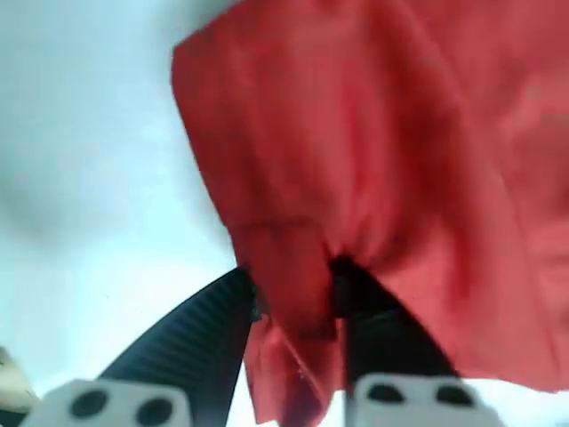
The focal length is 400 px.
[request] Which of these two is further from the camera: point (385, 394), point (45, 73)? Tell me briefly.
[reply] The more distant is point (45, 73).
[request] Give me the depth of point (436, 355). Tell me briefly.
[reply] 9 cm from the camera.
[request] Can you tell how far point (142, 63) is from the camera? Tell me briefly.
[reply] Close to 10 cm.
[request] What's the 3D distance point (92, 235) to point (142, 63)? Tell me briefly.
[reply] About 6 cm, straight-line.
